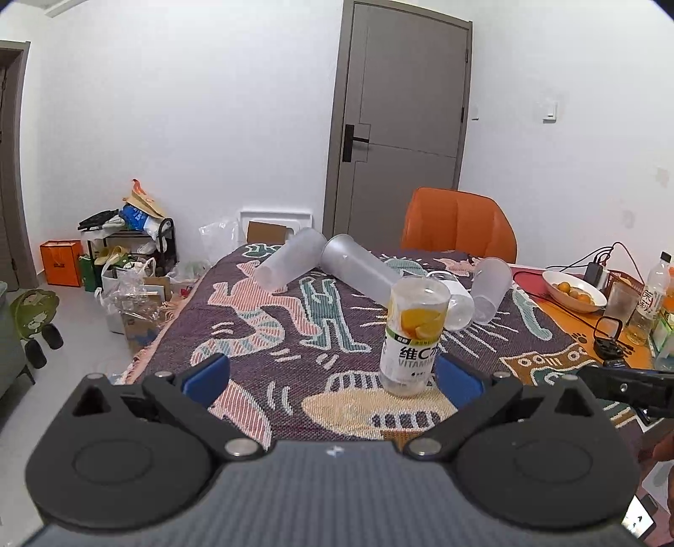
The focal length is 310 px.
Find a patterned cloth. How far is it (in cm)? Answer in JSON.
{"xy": [303, 346], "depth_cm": 39.7}
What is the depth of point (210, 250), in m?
1.691
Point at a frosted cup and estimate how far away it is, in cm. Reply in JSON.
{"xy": [298, 257], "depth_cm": 56.3}
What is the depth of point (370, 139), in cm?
172.0
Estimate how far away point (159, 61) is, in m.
1.348
